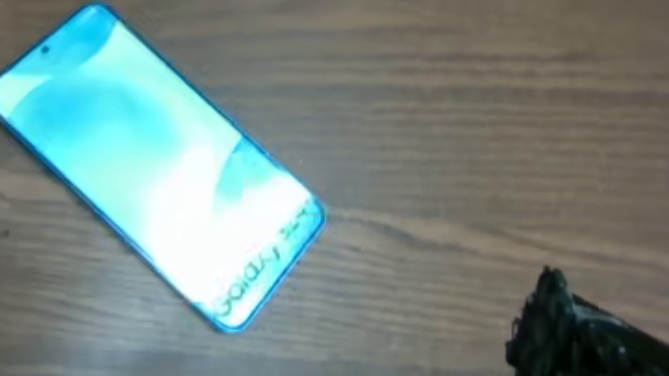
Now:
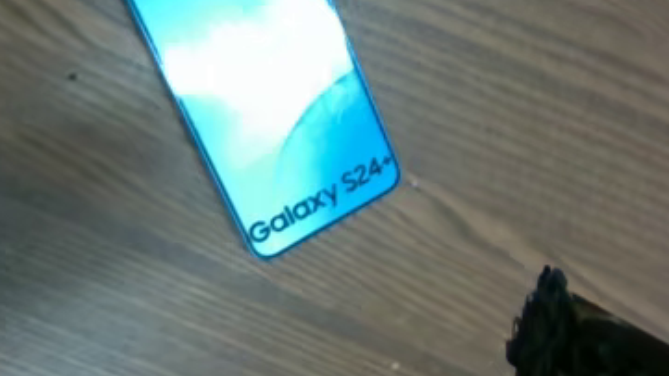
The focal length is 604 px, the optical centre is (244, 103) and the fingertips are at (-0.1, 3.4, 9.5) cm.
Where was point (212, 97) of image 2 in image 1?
[132, 203]
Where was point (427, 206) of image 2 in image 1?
[364, 230]
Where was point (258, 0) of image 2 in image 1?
[138, 114]
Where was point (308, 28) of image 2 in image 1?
[188, 120]
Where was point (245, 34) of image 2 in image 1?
[135, 142]
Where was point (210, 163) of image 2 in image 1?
[154, 263]
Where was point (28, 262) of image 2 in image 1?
out of view
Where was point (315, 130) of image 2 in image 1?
[234, 198]
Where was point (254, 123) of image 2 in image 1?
[175, 212]
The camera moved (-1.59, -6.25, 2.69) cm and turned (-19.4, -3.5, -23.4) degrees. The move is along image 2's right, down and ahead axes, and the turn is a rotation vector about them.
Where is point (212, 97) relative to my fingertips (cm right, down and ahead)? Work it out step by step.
Match in image 1: (132, 203)
Lens distortion: small
With the camera's turn undone = (132, 203) rotated by (19.4, 3.5, 23.4) degrees = (179, -44)
Shift in y = -44 - 97 = -141 px
Pixels from centre = -44 - 103 = -147 px
Depth = (focal length * move down - pixels from centre * move ahead) / shift = (604 * (-6.25) - (-147) * 2.69) / (-141) = (-3775 - (-395.43)) / (-141) = -3379.57 / (-141) = 24.0 cm
Right of the camera = (x - centre x) * depth / focal length = (212 - 244) * 24.0 / 604 = -1.3 cm
Down from the camera = (y - centre y) * depth / focal length = (97 - 103) * 24.0 / 604 = -0.2 cm
From the fingertips = (right, down, depth) - fingertips = (-1.3, -0.2, 24.0) - (-0.1, 3.4, 9.5) = (-1.2, -3.6, 14.5) cm
If I closed now, would that point be between the fingertips? no
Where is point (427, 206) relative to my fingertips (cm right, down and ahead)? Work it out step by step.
Match in image 1: (364, 230)
Lens distortion: small
With the camera's turn undone = (364, 230) rotated by (19.4, 3.5, 23.4) degrees = (380, 73)
Shift in y = 73 - 206 = -133 px
Pixels from centre = 73 - 103 = -30 px
Depth = (focal length * move down - pixels from centre * move ahead) / shift = (604 * (-6.25) - (-30) * 2.69) / (-133) = (-3775 - (-80.7)) / (-133) = -3694.3 / (-133) = 27.8 cm
Right of the camera = (x - centre x) * depth / focal length = (427 - 244) * 27.8 / 604 = 8.4 cm
Down from the camera = (y - centre y) * depth / focal length = (206 - 103) * 27.8 / 604 = 4.7 cm
From the fingertips = (right, down, depth) - fingertips = (8.4, 4.7, 27.8) - (-0.1, 3.4, 9.5) = (8.5, 1.3, 18.3) cm
If I closed now, would that point be between the fingertips? no
